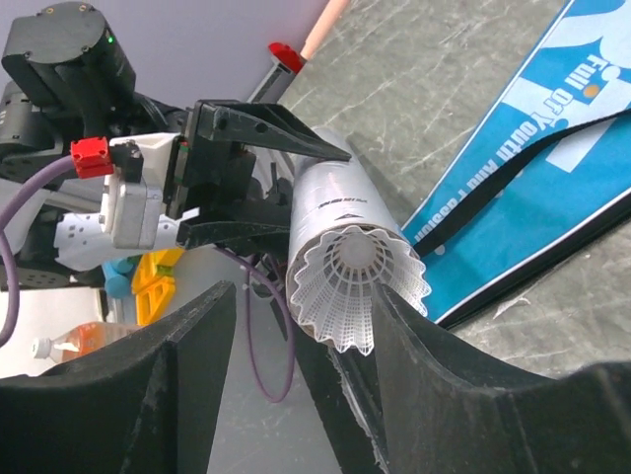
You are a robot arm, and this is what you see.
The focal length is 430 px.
range offset pixel (x=199, y=207) behind pixel (x=112, y=441) = 28.0 cm
range offset pixel (x=326, y=114) behind pixel (x=573, y=68) = 25.0 cm
range offset pixel (x=571, y=97) behind the shuttlecock seen at (x=357, y=285) = 15.3 cm
range offset pixel (x=345, y=316) behind pixel (x=156, y=395) = 13.5 cm
real distance pixel (x=156, y=395) to the shuttlecock seen at (x=357, y=285) = 14.9 cm
pixel (x=199, y=207)–pixel (x=326, y=114) distance = 34.1 cm
